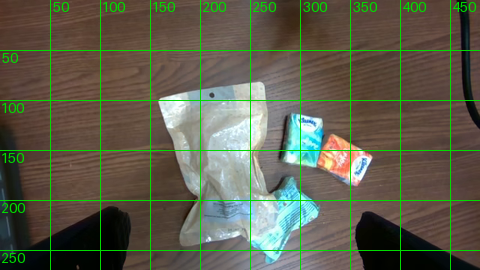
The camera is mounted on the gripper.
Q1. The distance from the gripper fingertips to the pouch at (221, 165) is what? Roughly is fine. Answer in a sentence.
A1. From the fingertips, the distance to the pouch at (221, 165) comes to 24 cm.

